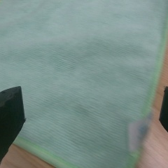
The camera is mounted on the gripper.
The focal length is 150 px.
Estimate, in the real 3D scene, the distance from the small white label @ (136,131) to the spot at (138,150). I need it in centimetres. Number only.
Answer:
1.5
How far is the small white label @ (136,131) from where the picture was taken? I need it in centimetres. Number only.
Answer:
13.2
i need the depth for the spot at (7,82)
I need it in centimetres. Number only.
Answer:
16.1
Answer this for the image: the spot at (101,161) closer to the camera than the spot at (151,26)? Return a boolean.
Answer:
true
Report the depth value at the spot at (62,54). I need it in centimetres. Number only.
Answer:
17.8
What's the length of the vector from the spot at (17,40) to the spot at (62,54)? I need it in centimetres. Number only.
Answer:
6.7
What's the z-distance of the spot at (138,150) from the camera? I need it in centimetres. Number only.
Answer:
12.5
